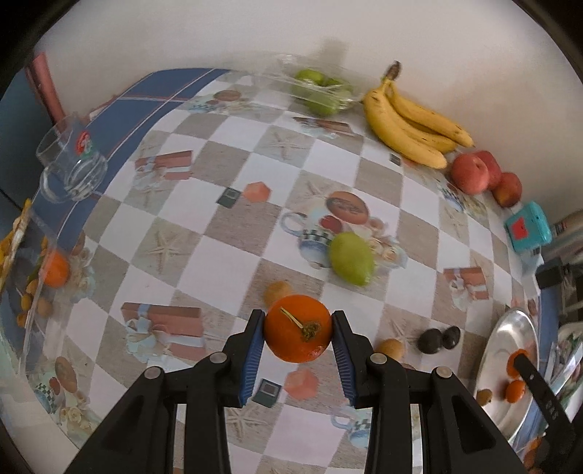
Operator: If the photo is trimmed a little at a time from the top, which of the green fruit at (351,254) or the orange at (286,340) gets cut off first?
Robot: The green fruit
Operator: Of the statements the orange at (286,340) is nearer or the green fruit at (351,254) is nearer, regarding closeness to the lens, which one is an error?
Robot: The green fruit is nearer
